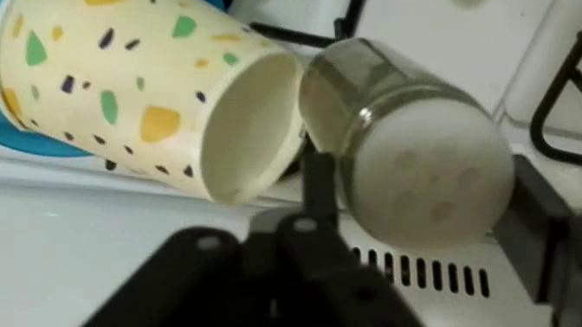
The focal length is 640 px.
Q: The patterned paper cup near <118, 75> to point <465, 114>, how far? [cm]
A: It's about 12.5 cm.
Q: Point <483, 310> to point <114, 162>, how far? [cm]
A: It's about 28.0 cm.
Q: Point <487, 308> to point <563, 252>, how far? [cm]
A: It's about 31.2 cm.
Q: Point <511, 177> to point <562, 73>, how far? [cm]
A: It's about 22.3 cm.
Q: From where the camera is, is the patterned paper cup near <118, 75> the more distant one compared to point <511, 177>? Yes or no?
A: yes
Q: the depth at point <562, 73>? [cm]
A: It's 34.5 cm away.
